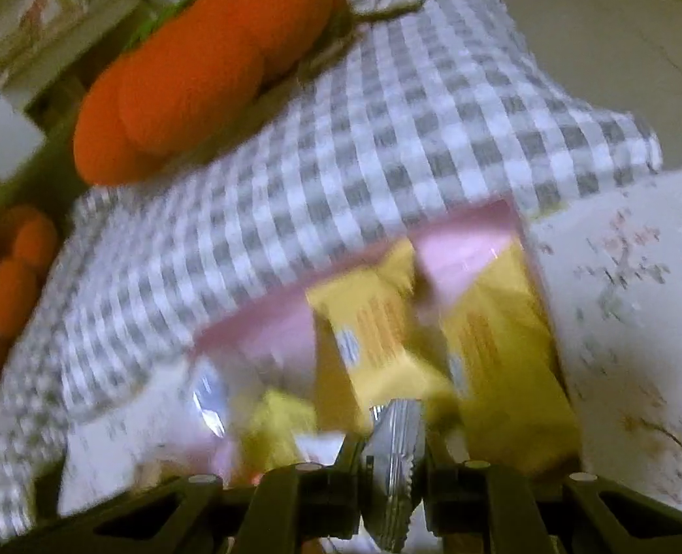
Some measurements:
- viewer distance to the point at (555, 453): 17.3 cm
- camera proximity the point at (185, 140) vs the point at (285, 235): The point at (285, 235)
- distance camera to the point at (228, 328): 36.0 cm
